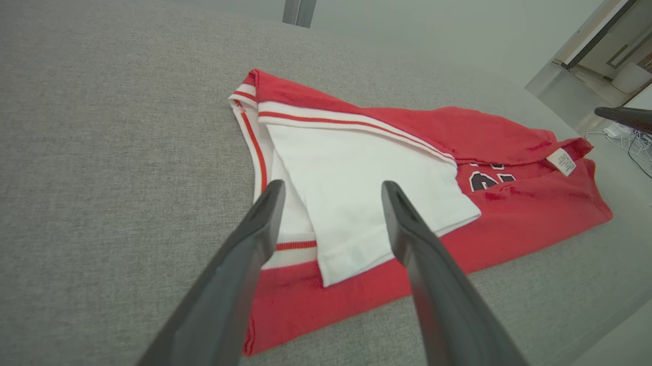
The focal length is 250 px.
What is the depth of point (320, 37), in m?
0.357
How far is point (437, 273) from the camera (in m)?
0.067
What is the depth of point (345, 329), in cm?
14.1
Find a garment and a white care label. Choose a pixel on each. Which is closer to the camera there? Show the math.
Garment: at (540, 205), depth ~ 24.4 cm
White care label: at (560, 159), depth ~ 29.8 cm
Compare the depths: 24.4 < 29.8
Closer to the camera: garment
